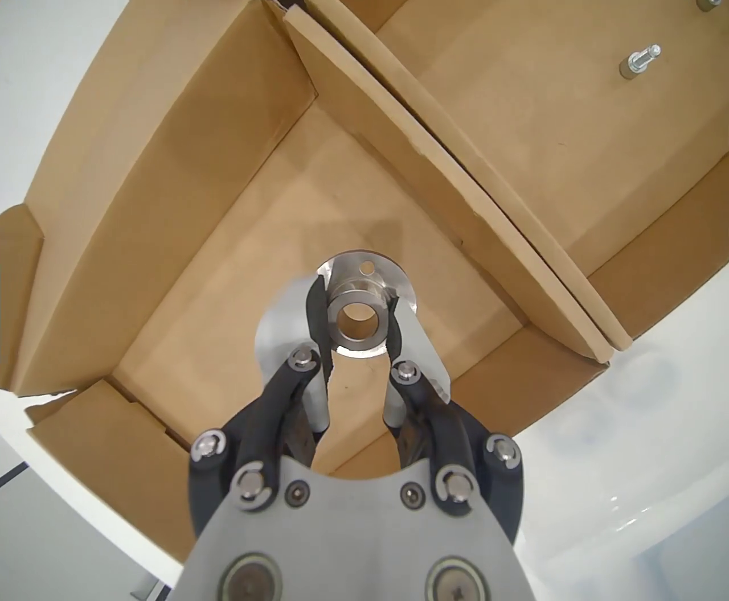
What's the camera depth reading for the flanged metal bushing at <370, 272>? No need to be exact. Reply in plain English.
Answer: Somewhere near 13 cm.
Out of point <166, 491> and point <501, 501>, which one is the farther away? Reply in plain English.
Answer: My answer is point <166, 491>.
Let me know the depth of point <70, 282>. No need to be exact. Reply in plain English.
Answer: Maybe 15 cm.
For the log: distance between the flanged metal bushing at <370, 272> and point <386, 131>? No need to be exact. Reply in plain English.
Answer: That's roughly 6 cm.
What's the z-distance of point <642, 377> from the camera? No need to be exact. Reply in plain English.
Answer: Approximately 19 cm.
